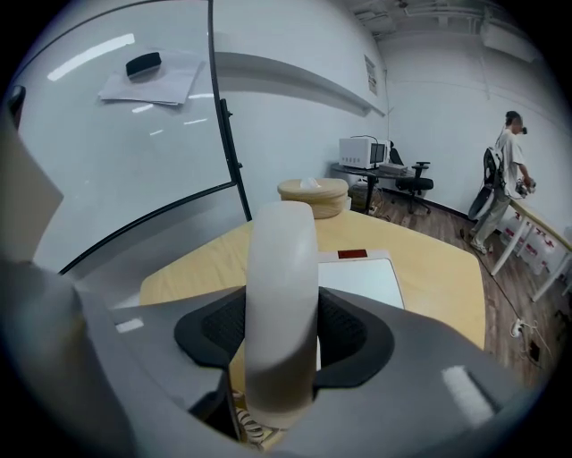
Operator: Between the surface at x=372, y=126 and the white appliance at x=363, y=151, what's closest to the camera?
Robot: the white appliance at x=363, y=151
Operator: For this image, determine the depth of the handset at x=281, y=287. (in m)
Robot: 0.079 m
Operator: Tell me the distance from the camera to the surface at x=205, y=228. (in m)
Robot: 0.811 m
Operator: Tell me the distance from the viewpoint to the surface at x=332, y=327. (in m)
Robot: 0.067 m
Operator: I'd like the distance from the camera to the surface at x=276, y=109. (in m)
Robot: 0.777 m
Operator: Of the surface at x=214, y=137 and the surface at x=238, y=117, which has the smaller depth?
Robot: the surface at x=214, y=137
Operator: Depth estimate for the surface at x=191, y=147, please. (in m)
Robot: 0.363 m
